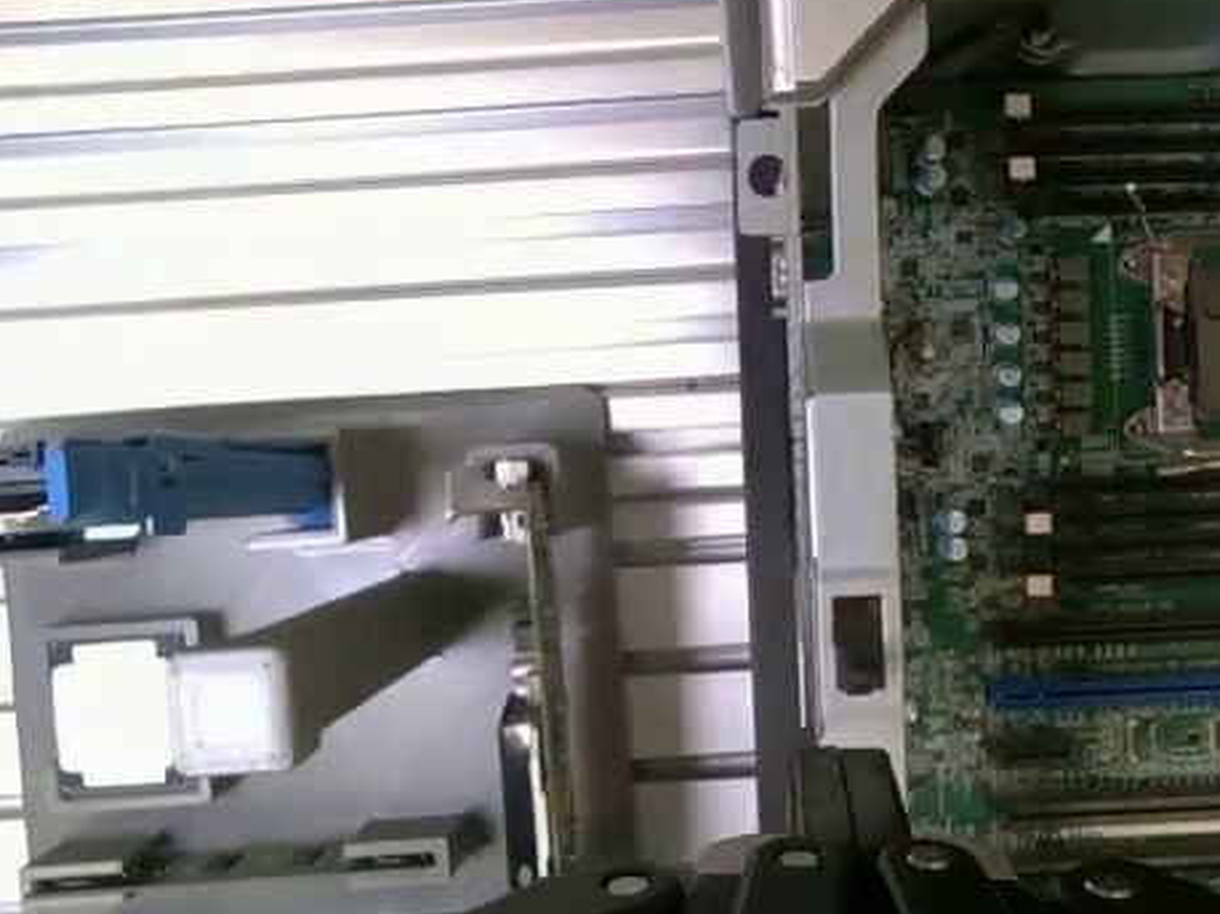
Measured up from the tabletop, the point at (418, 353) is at 0.000 m.
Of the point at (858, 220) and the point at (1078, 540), the point at (1078, 540) is lower.
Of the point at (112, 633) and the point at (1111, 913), the point at (112, 633) is lower.
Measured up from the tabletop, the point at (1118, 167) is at 0.023 m.
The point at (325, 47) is 0.000 m above the tabletop.
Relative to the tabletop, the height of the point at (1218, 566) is 0.024 m.
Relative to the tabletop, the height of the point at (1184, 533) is 0.024 m.
